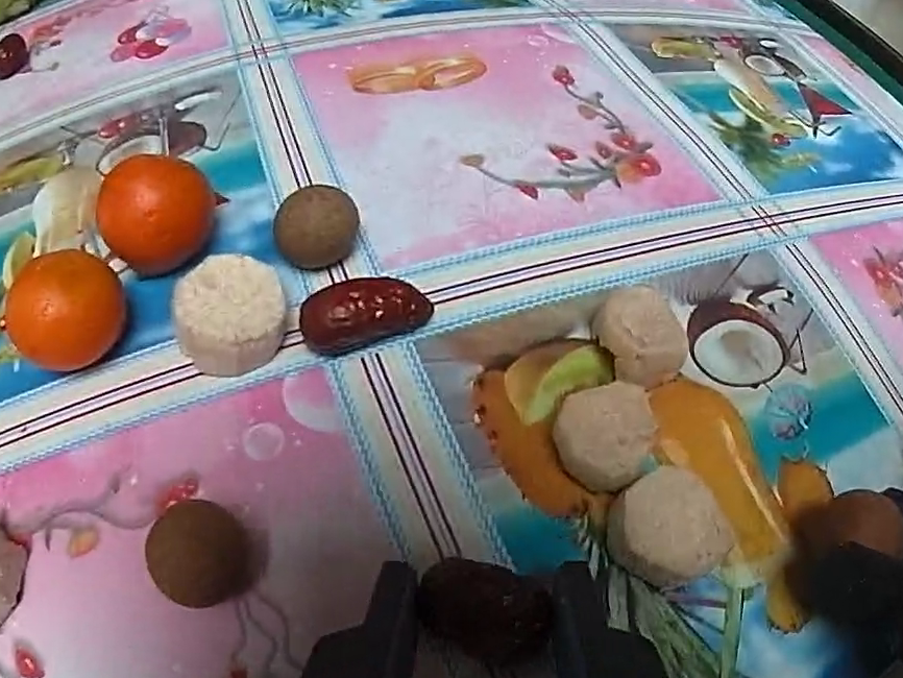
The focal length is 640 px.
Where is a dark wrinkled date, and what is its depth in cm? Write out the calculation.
Pixel: (362, 311)
Edge pixels: (301, 330), (420, 291)
Span in the image = sqrt((420 - 301)^2 + (330 - 291)^2) = 125 px
Actual span: about 3.0 cm
Depth = focal length * actual span / span in the image = 640 * 3.0 / 125 = 15.4 cm
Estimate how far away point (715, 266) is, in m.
0.18
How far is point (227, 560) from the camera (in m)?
0.11
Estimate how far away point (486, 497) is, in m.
0.14
